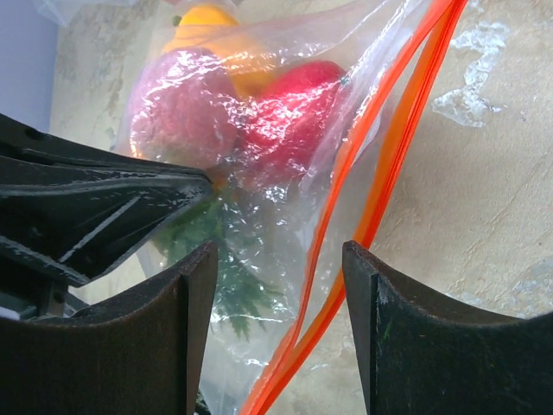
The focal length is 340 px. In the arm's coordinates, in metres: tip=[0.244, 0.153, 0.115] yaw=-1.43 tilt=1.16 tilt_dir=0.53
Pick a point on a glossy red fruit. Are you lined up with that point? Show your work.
Glossy red fruit: at (281, 140)
Going straight down, the gripper lands at: (380, 249)
Gap right in the image ≈ -0.021 m
Gap up in the image ≈ 0.060 m
Image right, in the arm's axes = (cos(yaw), sin(yaw)) = (cos(-1.43), sin(-1.43)) = (0.140, -0.990)
Image up, in the arm's axes = (-sin(yaw), cos(yaw)) = (0.990, 0.140)
Move = gap right × image right + gap up × image up = -0.021 × (0.140, -0.990) + 0.060 × (0.990, 0.140) = (0.056, 0.029) m
Goal = tip + move = (0.244, 0.153) + (0.056, 0.029) = (0.300, 0.182) m
Distance to move = √(0.056² + 0.029²) = 0.063 m
Lined up (within 0.02 m)? 0.063 ≥ 0.02, so no
